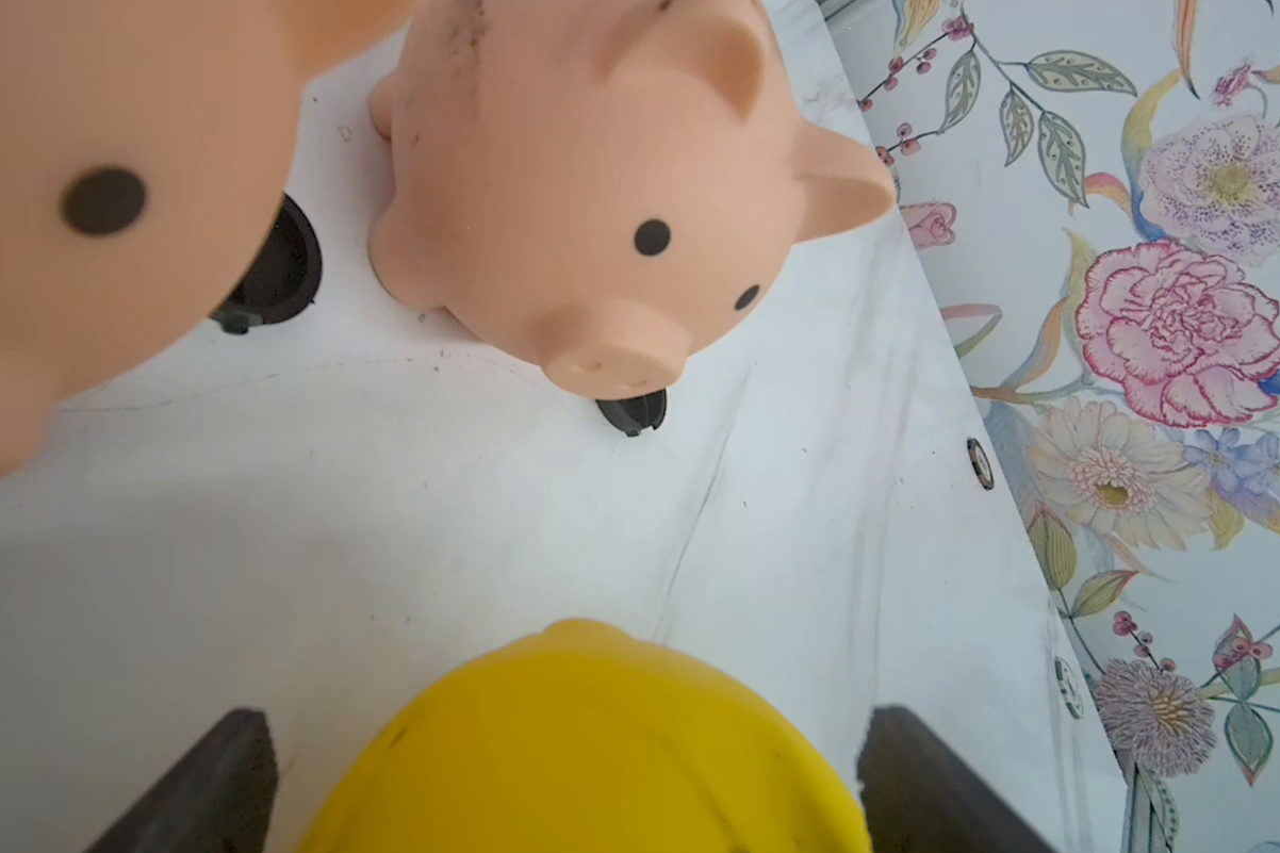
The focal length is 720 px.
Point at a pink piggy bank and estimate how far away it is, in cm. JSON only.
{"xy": [617, 171], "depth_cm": 13.9}
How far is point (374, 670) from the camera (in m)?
0.152
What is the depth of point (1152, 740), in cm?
62.0
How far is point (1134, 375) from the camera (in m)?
0.625
